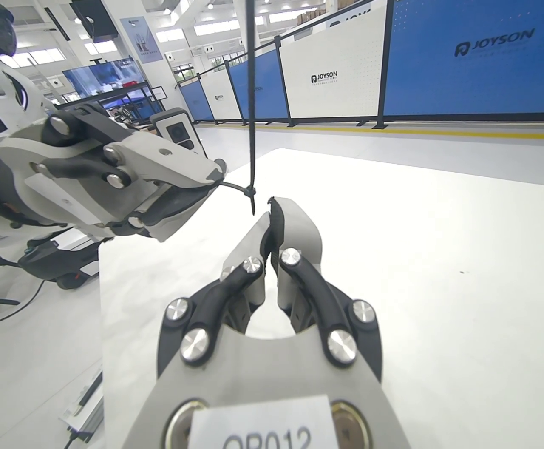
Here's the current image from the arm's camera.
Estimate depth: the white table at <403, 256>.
0.25 m

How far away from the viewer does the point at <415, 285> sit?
0.22 m

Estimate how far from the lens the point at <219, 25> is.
4.50 m

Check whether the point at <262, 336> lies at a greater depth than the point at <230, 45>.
Nope

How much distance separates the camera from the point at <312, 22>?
2.10 m

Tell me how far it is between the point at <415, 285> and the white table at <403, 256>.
0.04 m

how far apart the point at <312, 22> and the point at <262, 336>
2.97 m

